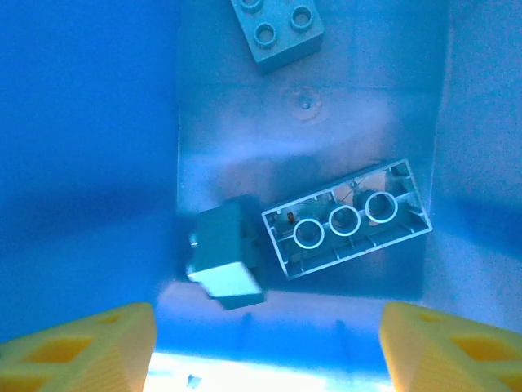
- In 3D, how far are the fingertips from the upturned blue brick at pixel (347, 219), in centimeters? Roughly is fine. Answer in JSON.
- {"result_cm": 7}
